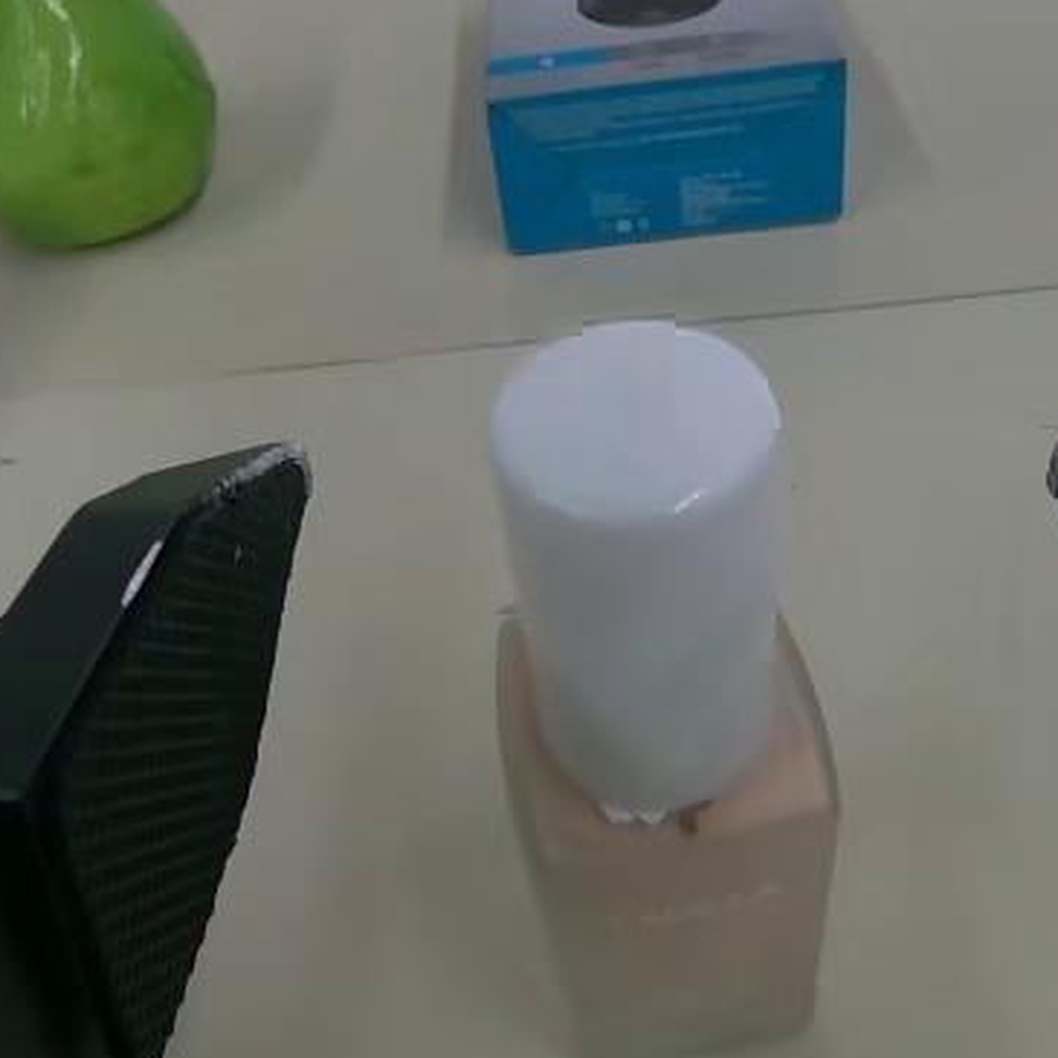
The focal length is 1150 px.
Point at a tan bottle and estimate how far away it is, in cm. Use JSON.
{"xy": [662, 737], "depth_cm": 10.4}
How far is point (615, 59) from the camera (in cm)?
26.0
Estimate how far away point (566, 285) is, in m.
0.279
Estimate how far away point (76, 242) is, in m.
0.295
